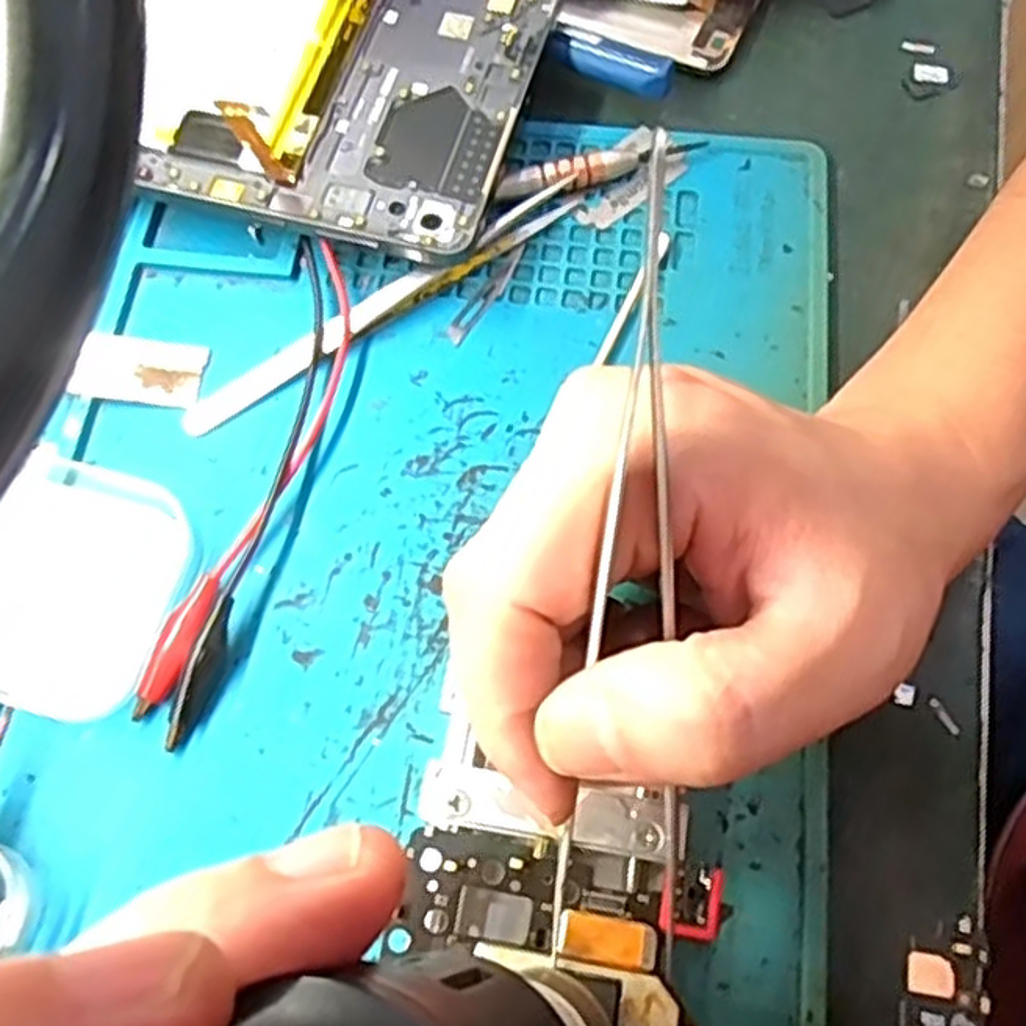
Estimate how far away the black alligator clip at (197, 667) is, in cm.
24.5
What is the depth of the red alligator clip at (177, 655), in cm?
24.8
